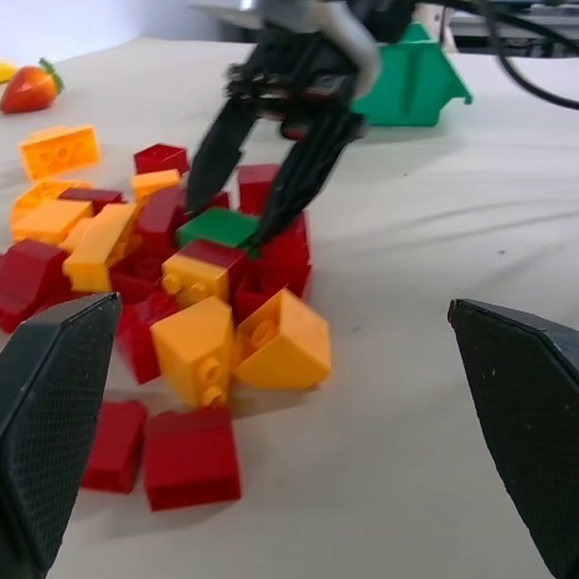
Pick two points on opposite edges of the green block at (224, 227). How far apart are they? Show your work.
Real span ≈ 3.8 cm
Endpoints: (181, 226), (256, 228)
Apparent span = √((256 − 181)² + (228 − 226)²) = 75 px
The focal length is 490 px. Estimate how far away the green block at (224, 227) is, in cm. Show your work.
Distance = focal length × real span / apparent span = 490 × 3.8 / 75 = 24.8 cm
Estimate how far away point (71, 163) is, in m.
0.402
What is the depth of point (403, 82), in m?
0.440
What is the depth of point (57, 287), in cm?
24.1
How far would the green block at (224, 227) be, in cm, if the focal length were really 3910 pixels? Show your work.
Distance = focal length × real span / apparent span = 3910 × 3.8 / 75 = 198.1 cm
